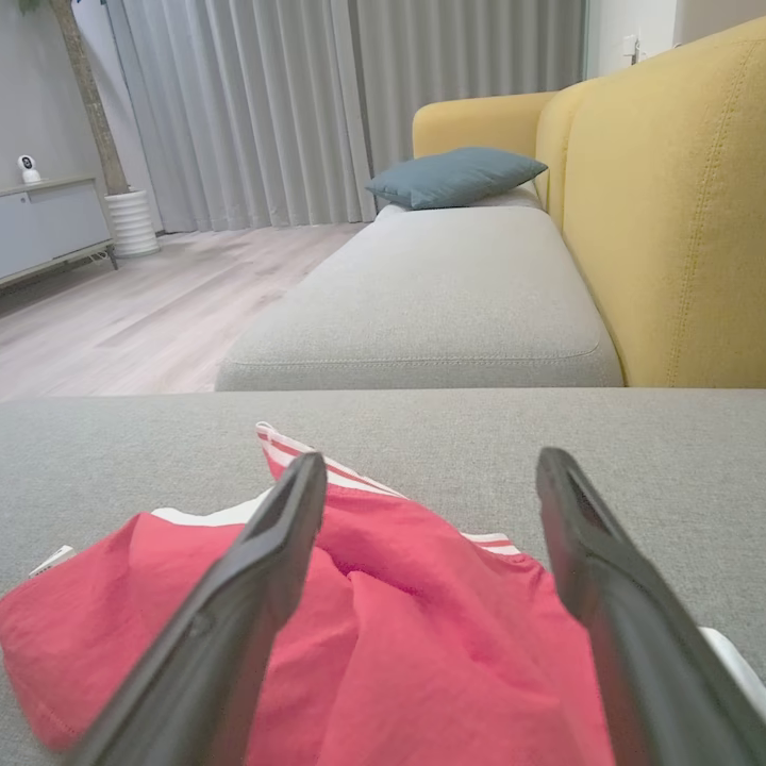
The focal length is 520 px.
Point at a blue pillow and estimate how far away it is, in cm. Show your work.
Location: (449, 179)
Edge pixels: (380, 196), (532, 159)
Apparent size = √((532 - 380)² + (196 - 159)²) = 156 px
True size ≈ 52.4 cm
Distance = focal length × true size / apparent size = 520 × 52.4 / 156 = 174.7 cm
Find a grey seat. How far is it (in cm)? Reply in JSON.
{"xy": [445, 304], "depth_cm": 76.3}
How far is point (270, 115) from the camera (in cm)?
353.0
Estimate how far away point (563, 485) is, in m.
0.097
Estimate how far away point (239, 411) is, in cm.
49.8
